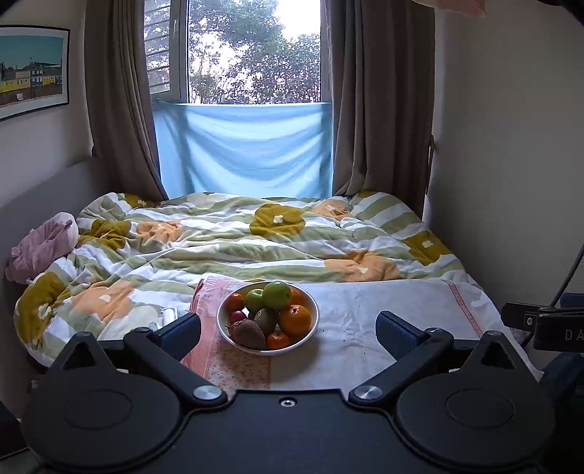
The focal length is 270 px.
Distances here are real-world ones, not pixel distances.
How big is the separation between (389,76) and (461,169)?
63.5cm

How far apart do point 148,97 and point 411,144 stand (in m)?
1.640

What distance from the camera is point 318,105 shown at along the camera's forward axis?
4.932 ft

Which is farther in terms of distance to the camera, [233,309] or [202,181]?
[202,181]

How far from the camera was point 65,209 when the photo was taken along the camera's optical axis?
103.7cm

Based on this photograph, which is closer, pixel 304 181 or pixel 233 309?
pixel 233 309

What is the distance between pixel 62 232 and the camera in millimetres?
847

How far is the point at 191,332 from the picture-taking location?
12.8 cm

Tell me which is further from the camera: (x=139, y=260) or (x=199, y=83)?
(x=199, y=83)

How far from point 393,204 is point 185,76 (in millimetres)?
1483

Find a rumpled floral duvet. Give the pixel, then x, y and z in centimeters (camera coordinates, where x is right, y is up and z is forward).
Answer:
(256,241), at (-13.4, 5.1, 114.8)

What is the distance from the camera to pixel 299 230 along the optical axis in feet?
3.835

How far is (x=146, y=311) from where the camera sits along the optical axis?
80.8 centimetres

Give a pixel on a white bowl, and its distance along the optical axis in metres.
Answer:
(310, 330), 0.485 metres

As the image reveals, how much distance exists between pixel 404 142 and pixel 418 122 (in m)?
0.161

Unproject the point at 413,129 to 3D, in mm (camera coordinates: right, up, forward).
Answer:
(761, 750, 1402)

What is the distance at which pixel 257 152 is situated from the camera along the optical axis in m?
1.660

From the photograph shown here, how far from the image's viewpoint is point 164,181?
1.670 meters

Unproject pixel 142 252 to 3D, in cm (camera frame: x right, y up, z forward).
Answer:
(-64.6, 0.2, 109.6)
